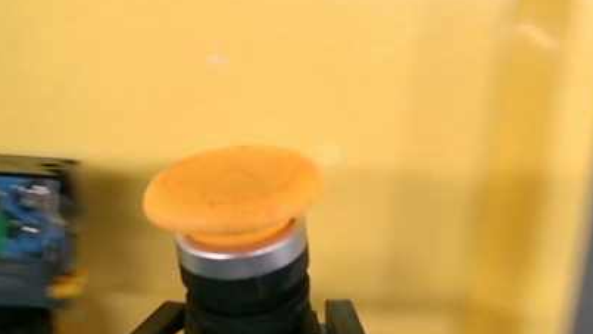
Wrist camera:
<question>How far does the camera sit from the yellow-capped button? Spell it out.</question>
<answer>five inches</answer>
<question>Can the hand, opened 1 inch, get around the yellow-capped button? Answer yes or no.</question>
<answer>no</answer>
